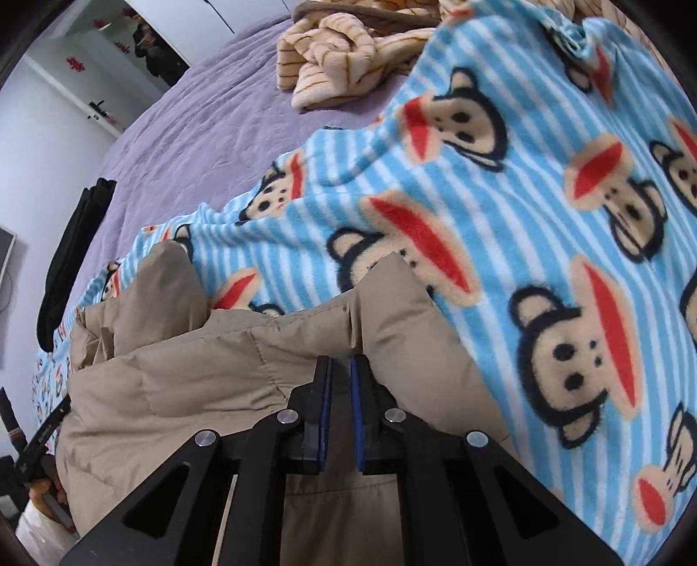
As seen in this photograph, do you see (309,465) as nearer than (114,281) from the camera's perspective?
Yes

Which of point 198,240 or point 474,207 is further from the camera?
point 198,240

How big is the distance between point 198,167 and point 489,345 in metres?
0.373

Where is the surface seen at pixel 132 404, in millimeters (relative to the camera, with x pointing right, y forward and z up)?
(-132, 120, -68)

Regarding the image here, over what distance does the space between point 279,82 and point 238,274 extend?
0.263 m

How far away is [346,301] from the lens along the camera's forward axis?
4.88 inches

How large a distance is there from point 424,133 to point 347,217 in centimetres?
7.5

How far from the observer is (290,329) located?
12.2 cm

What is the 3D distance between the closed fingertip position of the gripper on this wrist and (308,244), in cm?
8.0

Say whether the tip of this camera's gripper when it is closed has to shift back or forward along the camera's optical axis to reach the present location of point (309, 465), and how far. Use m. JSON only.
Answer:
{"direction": "back", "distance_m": 0.070}

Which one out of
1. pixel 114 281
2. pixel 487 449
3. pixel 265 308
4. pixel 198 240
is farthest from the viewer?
pixel 114 281

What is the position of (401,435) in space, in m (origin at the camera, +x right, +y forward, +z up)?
(0.017, 0.065, -0.038)

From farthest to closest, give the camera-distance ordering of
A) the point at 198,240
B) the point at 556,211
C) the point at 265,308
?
the point at 198,240, the point at 265,308, the point at 556,211

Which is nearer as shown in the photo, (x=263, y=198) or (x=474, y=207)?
(x=474, y=207)

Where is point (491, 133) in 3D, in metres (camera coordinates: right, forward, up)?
(0.090, 0.120, 0.098)

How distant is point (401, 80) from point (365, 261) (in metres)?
0.190

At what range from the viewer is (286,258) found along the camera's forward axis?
0.561ft

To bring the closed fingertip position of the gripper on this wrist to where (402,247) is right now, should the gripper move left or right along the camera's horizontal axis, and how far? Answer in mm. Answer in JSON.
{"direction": "right", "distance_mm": 31}

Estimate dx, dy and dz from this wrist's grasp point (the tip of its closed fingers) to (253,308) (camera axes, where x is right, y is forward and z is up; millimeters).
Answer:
(-63, 53, 28)

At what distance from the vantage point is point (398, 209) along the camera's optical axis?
13.1cm

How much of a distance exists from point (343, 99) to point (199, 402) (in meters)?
0.264

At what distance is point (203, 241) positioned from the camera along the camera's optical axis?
216 mm

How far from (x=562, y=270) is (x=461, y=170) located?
0.071 meters

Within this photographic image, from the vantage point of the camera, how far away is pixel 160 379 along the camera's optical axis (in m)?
0.118

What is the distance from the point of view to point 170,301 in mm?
149

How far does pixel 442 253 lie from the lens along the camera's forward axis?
0.122m

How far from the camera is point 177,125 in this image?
15.10 inches
